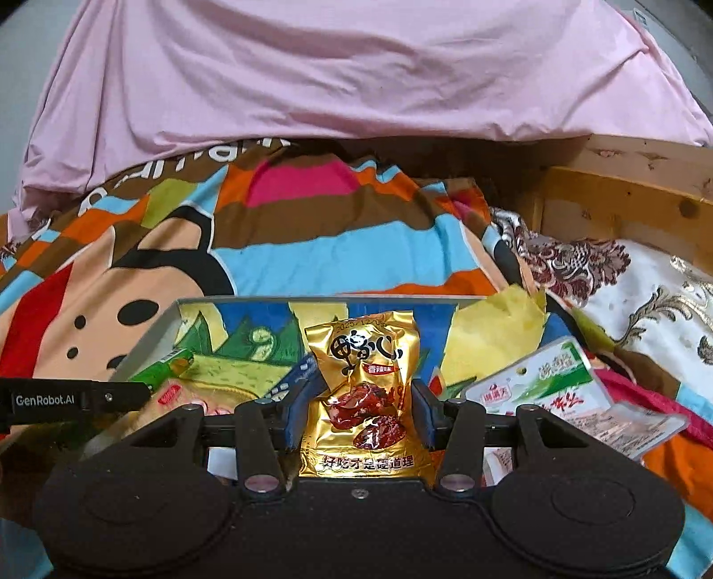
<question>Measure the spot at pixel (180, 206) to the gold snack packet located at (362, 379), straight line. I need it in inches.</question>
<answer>13.8 inches</answer>
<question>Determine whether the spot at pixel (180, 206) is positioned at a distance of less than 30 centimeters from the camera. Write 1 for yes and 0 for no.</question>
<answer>0</answer>
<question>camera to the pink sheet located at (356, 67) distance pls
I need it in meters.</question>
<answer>0.419 meters</answer>
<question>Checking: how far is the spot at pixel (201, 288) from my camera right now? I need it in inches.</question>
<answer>12.9 inches</answer>
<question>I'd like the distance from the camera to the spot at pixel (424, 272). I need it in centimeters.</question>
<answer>35.7 centimeters</answer>
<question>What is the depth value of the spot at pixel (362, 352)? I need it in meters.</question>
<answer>0.148 meters</answer>
